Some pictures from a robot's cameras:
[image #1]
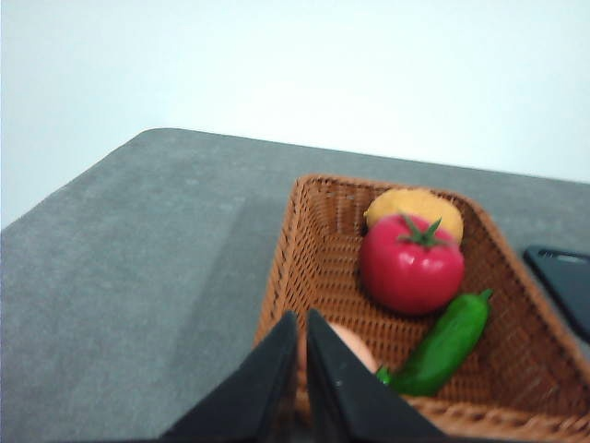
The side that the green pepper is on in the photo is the right.
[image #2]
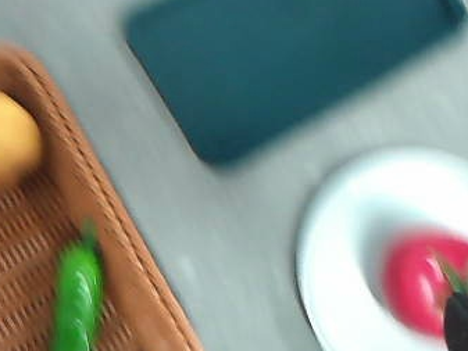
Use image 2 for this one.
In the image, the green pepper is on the left.
